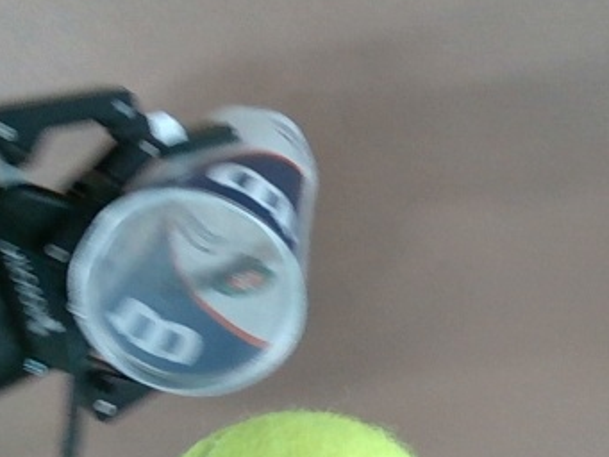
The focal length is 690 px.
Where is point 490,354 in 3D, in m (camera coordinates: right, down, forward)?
(0.136, 0.092, 0.493)

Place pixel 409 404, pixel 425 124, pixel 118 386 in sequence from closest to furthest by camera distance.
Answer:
pixel 118 386 < pixel 425 124 < pixel 409 404

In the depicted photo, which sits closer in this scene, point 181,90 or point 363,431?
point 363,431

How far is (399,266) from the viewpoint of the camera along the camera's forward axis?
0.480 m

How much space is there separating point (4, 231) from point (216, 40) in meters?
0.222

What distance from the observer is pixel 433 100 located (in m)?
0.440

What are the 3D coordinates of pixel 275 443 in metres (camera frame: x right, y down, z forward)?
(-0.006, 0.042, 0.132)

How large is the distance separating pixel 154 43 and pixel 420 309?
250mm

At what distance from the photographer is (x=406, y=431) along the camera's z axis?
1.722ft

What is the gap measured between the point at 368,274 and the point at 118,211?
26.6 centimetres

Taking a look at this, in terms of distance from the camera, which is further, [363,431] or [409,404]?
[409,404]

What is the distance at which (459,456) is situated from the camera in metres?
0.527

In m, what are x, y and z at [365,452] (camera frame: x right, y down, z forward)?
(0.012, 0.043, 0.130)

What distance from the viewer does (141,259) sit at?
0.276m

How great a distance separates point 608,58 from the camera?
416mm

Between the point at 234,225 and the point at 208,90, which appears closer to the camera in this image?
the point at 234,225

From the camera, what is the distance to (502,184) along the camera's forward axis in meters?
0.451

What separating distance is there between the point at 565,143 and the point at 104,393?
0.313m

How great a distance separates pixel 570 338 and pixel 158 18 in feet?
1.148

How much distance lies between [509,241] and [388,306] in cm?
9.6

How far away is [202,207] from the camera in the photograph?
0.249 metres

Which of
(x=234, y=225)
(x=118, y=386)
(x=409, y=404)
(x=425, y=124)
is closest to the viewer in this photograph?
(x=234, y=225)

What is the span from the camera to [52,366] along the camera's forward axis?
283 millimetres
